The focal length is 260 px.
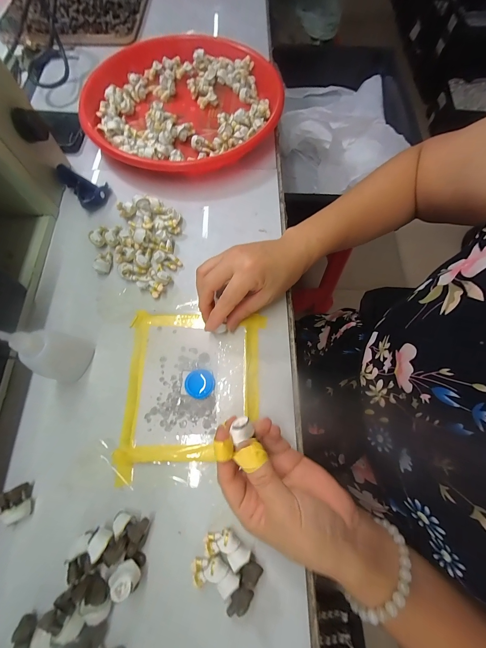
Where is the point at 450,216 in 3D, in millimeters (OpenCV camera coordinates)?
(226, -117, 287)

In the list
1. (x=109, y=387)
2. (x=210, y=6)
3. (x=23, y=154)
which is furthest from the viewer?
(x=210, y=6)

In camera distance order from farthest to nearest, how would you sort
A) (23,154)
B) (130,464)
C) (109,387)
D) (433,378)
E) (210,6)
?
(210,6), (23,154), (109,387), (130,464), (433,378)

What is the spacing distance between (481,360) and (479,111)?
2166mm

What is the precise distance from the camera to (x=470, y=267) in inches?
7.61

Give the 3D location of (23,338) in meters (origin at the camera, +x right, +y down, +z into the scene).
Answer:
(-0.176, 0.012, 0.210)

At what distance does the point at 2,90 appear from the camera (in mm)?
270

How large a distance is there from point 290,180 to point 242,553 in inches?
24.66

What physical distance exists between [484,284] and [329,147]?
448 millimetres

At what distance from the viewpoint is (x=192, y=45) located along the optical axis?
0.43 m

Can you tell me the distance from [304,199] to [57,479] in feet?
1.63

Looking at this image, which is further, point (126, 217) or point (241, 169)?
point (241, 169)

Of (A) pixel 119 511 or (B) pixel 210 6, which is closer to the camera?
(A) pixel 119 511

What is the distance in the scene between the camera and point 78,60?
1.570ft

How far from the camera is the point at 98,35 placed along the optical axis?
480 millimetres

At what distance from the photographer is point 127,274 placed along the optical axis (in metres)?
0.31

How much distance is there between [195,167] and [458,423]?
15.42 inches

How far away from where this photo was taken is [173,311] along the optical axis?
0.30 meters

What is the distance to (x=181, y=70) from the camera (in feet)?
1.44

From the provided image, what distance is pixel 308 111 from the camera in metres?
0.53

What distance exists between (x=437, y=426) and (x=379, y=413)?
0.06 m

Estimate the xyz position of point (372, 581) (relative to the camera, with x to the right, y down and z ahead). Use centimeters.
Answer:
(8.8, 17.5, 17.8)
